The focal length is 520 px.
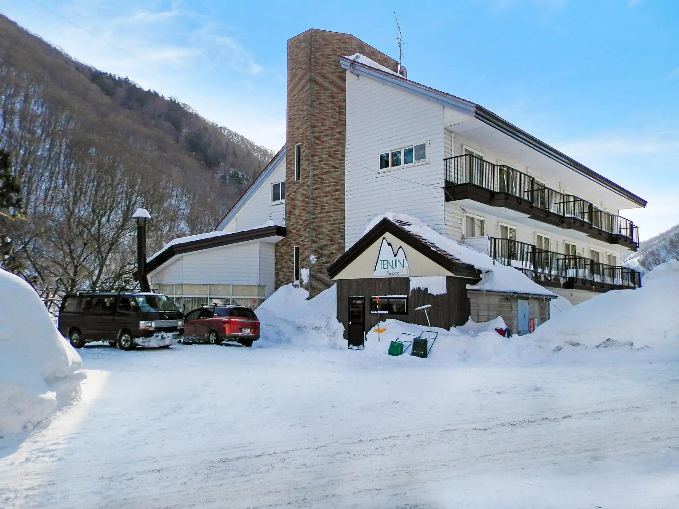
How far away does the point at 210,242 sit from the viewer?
25.9 m

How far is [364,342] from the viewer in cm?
1870

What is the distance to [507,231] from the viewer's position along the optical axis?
82.5ft

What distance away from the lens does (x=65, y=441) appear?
6.57 meters

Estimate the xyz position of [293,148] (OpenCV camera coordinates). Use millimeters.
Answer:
(-2277, -5219, 25875)

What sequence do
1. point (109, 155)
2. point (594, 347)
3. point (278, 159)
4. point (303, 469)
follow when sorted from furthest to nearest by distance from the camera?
1. point (109, 155)
2. point (278, 159)
3. point (594, 347)
4. point (303, 469)

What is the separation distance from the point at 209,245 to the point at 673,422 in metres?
21.8

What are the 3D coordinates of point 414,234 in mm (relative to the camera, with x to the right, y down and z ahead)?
(2735, -709, 18969)

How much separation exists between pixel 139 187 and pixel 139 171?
978cm

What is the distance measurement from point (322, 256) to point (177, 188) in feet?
151

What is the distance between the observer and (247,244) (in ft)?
85.4

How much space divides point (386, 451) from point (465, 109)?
54.1ft

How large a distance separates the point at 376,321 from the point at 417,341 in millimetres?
3859

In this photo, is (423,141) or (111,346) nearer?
(111,346)

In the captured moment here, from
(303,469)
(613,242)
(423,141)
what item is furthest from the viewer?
(613,242)

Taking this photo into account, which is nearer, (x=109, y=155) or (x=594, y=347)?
(x=594, y=347)

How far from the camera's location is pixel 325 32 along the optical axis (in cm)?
2569

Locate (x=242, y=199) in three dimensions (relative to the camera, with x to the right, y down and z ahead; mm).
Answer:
(-5745, -3263, 30859)

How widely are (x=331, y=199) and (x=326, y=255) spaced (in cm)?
275

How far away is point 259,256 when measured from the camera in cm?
2561

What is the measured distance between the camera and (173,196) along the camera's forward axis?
64.0 metres

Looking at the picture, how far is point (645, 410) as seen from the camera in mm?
8203

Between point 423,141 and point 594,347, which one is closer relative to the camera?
point 594,347
